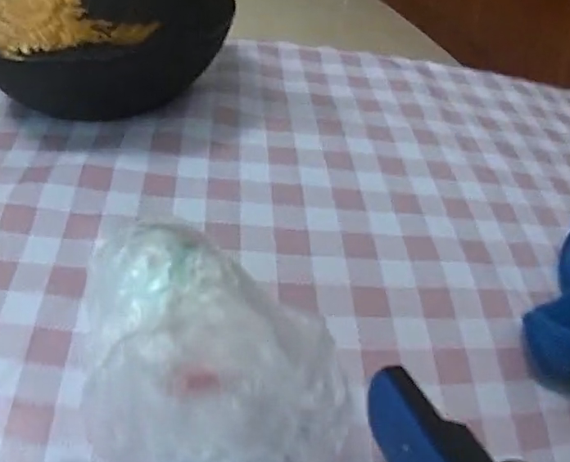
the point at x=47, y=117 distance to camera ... 24.2 centimeters
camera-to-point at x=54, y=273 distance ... 17.4 centimeters
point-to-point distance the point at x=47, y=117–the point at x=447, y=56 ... 157.5 centimeters
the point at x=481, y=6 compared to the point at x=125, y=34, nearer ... The point at x=125, y=34
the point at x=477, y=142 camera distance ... 28.9 centimeters
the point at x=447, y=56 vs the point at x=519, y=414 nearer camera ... The point at x=519, y=414
